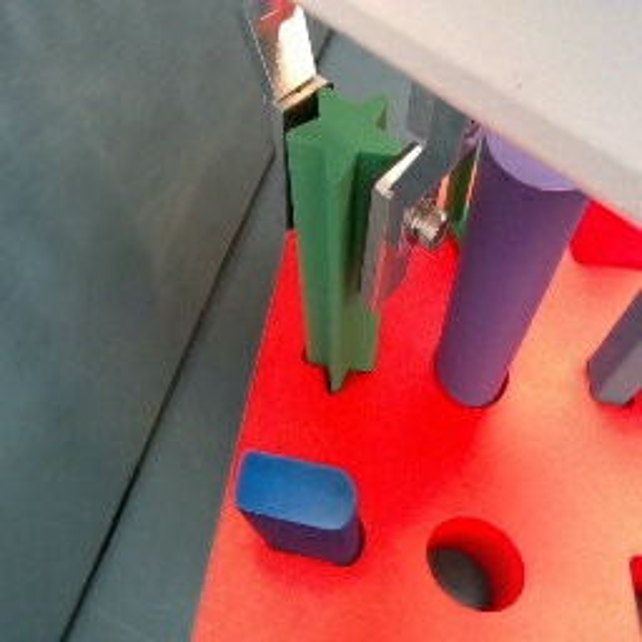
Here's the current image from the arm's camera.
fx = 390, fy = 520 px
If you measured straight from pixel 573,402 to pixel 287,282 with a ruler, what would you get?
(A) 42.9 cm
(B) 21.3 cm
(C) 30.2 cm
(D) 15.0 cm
D
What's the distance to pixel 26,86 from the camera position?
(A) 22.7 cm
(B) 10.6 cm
A
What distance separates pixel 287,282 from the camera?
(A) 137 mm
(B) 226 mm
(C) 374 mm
B
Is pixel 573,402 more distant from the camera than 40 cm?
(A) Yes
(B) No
B
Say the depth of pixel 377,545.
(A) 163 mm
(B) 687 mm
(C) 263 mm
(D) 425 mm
A
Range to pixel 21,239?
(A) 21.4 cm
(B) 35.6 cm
A
